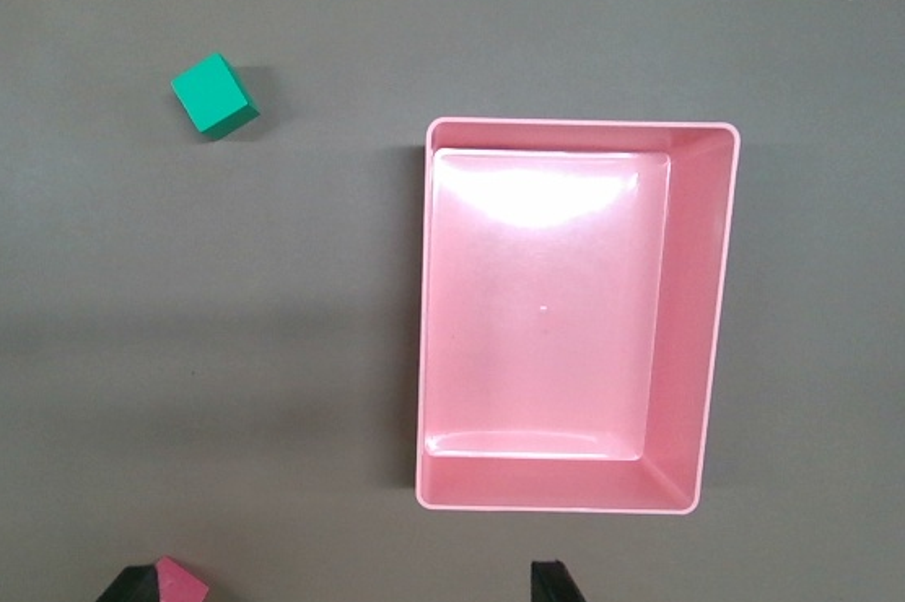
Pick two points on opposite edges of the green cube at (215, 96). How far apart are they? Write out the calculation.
Real size ≈ 5.1 cm
Opposite edges: (189, 113), (240, 82)
Apparent size = sqrt((240 - 189)^2 + (113 - 82)^2) = 60 px
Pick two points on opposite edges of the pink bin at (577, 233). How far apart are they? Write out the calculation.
Real size ≈ 32.0 cm
Opposite edges: (571, 509), (583, 122)
Apparent size = sqrt((583 - 571)^2 + (509 - 122)^2) = 387 px
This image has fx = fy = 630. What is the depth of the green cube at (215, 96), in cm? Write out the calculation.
Depth = focal length * real size / apparent size = 630 * 5.1 / 60 = 53.5 cm
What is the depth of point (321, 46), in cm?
56.2
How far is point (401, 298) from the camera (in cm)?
60.4
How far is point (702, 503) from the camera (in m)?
0.64
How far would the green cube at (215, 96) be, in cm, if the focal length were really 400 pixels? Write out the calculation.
Depth = focal length * real size / apparent size = 400 * 5.1 / 60 = 34.0 cm
